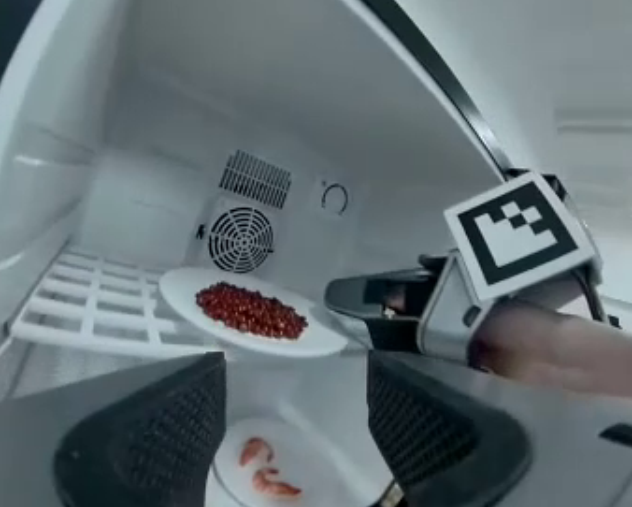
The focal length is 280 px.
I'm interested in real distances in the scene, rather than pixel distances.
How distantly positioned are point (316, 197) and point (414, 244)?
143 mm

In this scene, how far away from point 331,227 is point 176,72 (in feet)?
0.930

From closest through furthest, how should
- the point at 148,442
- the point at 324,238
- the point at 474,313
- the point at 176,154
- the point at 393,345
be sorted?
the point at 148,442
the point at 474,313
the point at 393,345
the point at 176,154
the point at 324,238

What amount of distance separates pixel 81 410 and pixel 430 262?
0.176 meters

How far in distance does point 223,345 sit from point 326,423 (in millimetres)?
310

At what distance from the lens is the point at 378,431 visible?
0.307 feet

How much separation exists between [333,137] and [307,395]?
385 millimetres

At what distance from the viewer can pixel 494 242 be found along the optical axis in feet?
0.490

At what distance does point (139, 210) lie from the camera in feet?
0.835

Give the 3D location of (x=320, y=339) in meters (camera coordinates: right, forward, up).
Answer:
(0.004, 0.226, -0.069)

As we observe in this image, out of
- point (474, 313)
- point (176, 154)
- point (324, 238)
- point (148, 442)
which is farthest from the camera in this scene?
point (324, 238)

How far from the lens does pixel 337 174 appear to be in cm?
38.9

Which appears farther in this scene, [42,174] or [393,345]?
[393,345]

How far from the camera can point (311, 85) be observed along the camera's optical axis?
18.0 cm

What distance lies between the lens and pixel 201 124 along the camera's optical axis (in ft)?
0.871

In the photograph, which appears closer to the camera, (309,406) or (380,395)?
(380,395)

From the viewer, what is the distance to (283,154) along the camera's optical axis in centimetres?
33.3

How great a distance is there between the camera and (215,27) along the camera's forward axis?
0.418 feet

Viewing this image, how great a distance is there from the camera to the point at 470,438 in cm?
5.4

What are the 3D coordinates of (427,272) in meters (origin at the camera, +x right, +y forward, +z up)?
(0.072, 0.179, -0.013)

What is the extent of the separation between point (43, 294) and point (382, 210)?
38.0 cm

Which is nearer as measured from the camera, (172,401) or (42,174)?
(172,401)

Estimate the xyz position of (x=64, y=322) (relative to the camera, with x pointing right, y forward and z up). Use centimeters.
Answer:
(-13.4, 12.0, -4.2)
